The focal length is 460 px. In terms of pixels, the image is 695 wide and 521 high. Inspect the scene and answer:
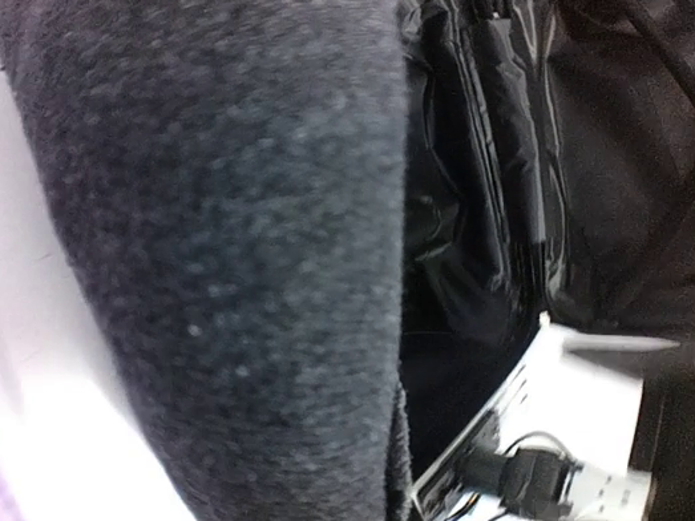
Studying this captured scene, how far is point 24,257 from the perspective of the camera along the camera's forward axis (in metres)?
0.204

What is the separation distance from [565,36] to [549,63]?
38mm

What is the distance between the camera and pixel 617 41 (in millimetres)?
381

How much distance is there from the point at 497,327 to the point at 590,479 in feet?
0.700

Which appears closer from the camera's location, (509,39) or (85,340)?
(85,340)

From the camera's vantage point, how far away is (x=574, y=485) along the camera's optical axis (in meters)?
0.418

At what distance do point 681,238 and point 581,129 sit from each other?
0.533 feet

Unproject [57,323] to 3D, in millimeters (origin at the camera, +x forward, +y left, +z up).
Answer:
(218, 163, -35)

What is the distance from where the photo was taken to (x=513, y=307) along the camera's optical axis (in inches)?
17.41

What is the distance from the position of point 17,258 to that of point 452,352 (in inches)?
13.65

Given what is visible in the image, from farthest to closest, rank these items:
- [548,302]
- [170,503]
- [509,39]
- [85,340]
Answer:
[548,302] > [509,39] > [170,503] > [85,340]

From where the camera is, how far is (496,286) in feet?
1.463

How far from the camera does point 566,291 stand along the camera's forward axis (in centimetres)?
44.6

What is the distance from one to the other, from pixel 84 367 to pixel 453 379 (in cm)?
28.2

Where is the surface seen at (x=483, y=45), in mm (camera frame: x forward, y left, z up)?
(388, -129, 205)

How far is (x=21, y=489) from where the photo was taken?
19.1 centimetres

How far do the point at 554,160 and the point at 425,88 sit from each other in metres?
0.167

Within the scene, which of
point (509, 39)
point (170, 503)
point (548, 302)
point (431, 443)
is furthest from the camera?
point (548, 302)

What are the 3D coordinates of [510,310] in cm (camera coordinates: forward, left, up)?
(44.2, -16.7, -5.1)

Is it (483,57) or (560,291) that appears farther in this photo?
(560,291)

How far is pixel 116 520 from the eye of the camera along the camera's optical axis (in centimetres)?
23.2

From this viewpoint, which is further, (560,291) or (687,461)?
(560,291)

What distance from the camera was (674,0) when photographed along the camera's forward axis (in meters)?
0.327
